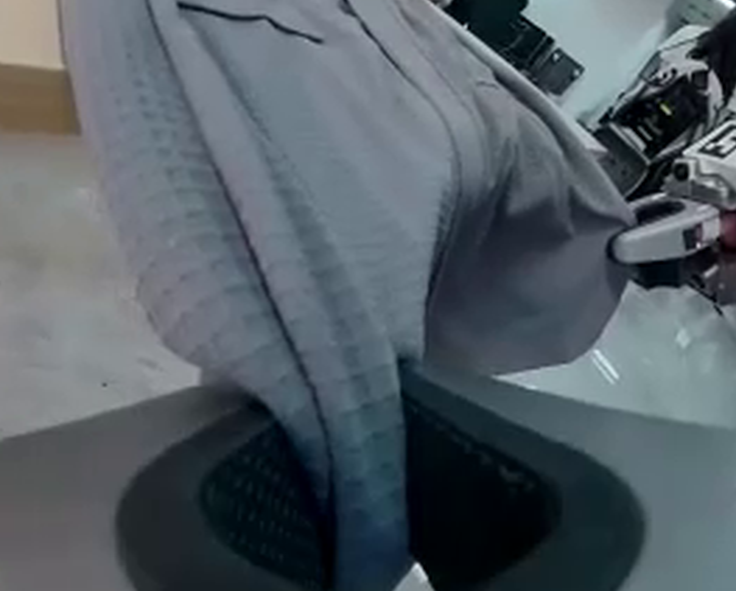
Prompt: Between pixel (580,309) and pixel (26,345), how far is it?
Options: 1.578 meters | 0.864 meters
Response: 0.864 meters

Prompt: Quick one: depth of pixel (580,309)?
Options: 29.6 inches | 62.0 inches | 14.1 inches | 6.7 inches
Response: 14.1 inches

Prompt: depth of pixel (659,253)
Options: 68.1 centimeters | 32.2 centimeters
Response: 32.2 centimeters

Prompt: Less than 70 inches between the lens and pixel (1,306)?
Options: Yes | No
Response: Yes

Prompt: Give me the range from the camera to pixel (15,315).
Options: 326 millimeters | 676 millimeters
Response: 676 millimeters

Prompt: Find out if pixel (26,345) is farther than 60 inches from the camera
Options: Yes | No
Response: No

